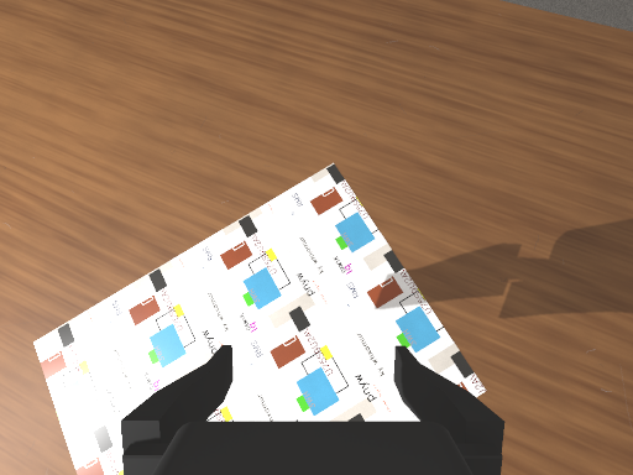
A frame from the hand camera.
The approach-axis offset between the TCP and the sheet of paper @ (281, 319) is 7 centimetres.
Measured at the fingertips, my distance to the surface at (197, 50) is 31 centimetres.
Relative to the jaws, the side-to-side position of the surface at (602, 40) is 25 centimetres to the right.
The end-effector-frame vertical offset from the gripper line to the surface at (359, 197) comes out to 9 centimetres up.
With the gripper as reference, the sheet of paper @ (281, 319) sits to the left.
The axial distance from the jaws to the surface at (602, 40) is 12 centimetres.
Aligning the fingers with the surface at (602, 40), as seen in the wrist camera, takes a vertical move of 23 centimetres up.
Depth-wise, along the approach, the surface at (359, 197) lies in front of the fingers by 10 centimetres.
